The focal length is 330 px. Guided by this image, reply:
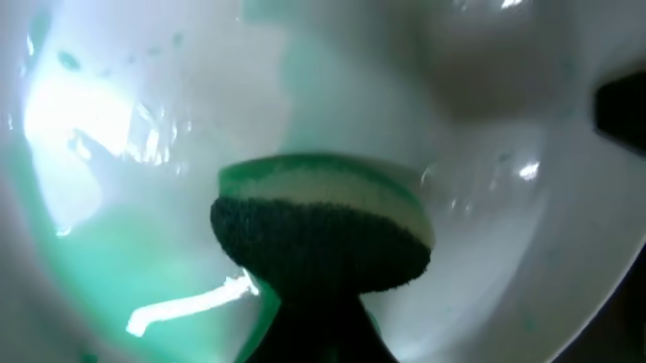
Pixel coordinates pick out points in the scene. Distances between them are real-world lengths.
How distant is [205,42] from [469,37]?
0.218 ft

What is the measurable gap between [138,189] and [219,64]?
0.04m

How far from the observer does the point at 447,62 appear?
0.284 ft

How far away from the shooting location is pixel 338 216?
0.08 m

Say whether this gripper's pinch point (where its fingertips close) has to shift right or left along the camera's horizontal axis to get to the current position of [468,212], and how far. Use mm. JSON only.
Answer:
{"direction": "right", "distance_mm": 47}

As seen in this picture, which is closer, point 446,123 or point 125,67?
point 125,67

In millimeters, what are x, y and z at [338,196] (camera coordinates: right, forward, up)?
(4, 81, -3)

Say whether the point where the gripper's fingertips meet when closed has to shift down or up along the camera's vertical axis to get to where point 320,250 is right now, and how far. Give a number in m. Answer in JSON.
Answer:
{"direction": "up", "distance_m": 0.018}

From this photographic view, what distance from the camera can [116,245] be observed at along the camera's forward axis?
0.09 metres

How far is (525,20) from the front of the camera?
0.09 m

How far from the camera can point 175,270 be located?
0.09 meters

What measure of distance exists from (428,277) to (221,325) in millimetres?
69

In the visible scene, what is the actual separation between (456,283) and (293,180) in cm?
7.2

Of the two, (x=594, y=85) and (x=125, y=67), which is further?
(x=594, y=85)

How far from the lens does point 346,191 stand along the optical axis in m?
0.08

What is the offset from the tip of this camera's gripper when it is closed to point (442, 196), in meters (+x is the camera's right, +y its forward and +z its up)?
(0.037, 0.006, 0.030)

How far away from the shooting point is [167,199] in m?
0.09

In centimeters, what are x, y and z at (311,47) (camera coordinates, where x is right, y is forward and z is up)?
(-0.3, 7.8, 3.2)

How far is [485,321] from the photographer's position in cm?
12.5

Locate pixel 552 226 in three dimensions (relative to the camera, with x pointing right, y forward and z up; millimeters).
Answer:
(84, 119, -16)

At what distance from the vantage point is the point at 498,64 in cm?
8.9

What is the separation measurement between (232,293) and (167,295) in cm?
1.8

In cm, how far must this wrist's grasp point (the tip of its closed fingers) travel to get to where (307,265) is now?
2.2

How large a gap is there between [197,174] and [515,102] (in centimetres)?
9.2
